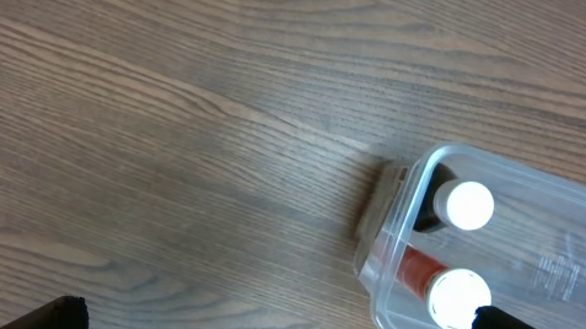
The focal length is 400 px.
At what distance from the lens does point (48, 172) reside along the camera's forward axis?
1.041 feet

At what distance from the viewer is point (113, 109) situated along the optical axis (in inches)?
12.75

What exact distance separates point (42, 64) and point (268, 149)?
0.196 m

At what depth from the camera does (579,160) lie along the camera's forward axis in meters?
0.378

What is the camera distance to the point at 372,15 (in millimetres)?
352

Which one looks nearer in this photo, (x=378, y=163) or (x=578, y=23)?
(x=378, y=163)

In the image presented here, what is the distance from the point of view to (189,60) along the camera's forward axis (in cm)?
33.2

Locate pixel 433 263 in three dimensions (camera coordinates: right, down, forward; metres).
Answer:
(0.085, 0.061, 0.245)

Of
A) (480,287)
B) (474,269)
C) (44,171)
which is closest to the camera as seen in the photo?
(480,287)

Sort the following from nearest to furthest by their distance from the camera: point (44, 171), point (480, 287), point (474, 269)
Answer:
point (480, 287) → point (44, 171) → point (474, 269)

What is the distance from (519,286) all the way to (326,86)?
0.842 ft

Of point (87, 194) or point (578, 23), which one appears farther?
point (578, 23)

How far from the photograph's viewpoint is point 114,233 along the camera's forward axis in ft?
1.064

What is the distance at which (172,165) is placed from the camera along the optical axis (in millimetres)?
330

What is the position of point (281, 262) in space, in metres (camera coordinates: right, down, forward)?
(-0.010, 0.085, 0.343)

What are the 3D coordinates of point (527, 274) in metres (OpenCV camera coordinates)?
(0.217, 0.102, 0.373)

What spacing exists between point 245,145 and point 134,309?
0.168m

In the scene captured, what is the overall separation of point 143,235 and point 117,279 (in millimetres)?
43

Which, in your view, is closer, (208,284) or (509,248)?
(208,284)

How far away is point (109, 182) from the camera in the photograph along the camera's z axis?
324 mm

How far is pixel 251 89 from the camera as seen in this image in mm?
338

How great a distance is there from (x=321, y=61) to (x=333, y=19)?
38mm

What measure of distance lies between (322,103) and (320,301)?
0.565 feet
